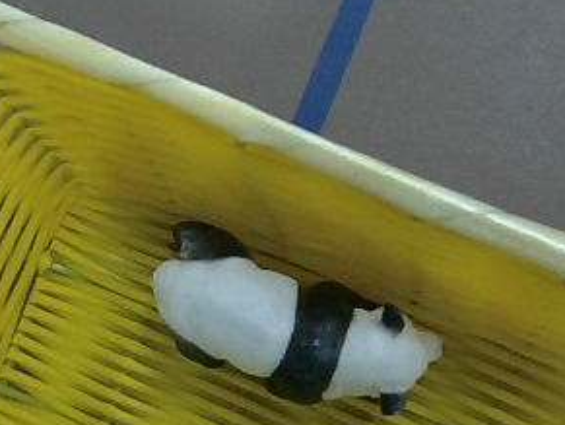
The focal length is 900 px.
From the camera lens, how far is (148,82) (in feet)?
0.762

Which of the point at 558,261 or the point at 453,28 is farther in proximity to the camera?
the point at 453,28

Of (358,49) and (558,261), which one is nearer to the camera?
(558,261)

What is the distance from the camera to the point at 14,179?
269 mm

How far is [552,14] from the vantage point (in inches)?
11.71

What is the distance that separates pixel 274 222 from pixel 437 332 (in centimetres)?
6.1

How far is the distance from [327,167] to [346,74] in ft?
0.268

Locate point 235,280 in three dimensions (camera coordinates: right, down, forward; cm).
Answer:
(-1.3, 1.9, 24.3)

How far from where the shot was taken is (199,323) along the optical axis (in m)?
0.242

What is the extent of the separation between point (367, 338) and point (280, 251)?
0.050m

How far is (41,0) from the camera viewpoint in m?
0.309

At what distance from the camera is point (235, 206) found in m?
0.266

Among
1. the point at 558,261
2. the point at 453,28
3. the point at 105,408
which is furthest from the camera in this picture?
the point at 453,28

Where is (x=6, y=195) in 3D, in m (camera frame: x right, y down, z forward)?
(-0.084, -0.005, 0.269)

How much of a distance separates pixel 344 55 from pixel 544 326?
0.110 metres

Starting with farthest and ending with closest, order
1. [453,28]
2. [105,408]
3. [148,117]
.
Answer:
1. [453,28]
2. [105,408]
3. [148,117]

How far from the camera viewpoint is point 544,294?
231 millimetres

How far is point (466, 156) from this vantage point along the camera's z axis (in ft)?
0.960

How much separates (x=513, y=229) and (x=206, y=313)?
0.083 meters

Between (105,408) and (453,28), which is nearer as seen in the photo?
(105,408)

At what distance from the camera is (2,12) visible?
9.49 inches

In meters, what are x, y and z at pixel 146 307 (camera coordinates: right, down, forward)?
(-0.043, 0.030, 0.282)

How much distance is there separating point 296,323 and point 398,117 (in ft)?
0.295
